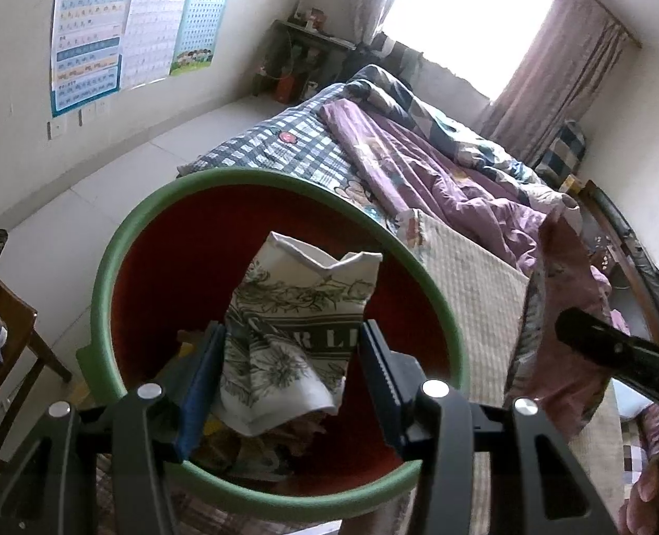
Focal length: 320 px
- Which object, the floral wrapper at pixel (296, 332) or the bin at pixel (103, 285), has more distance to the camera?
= bin
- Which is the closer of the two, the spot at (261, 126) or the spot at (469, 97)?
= spot at (261, 126)
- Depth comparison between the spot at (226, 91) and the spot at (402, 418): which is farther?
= spot at (226, 91)
